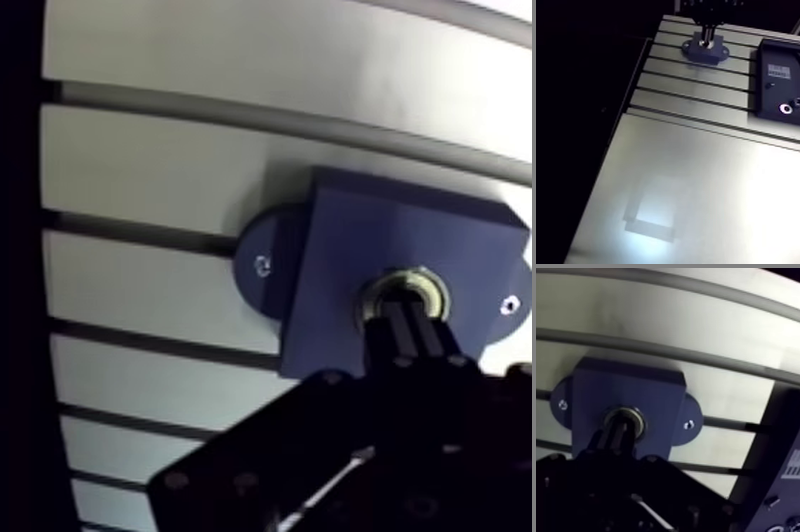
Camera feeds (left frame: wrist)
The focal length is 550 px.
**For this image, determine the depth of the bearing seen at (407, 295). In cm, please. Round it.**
17 cm.

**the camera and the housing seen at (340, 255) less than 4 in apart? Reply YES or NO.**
NO.

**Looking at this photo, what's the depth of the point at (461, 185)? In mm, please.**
189 mm.

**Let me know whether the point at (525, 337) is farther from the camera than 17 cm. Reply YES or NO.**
YES.

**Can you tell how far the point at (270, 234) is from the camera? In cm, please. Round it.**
19 cm.

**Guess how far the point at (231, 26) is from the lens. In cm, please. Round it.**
17 cm.

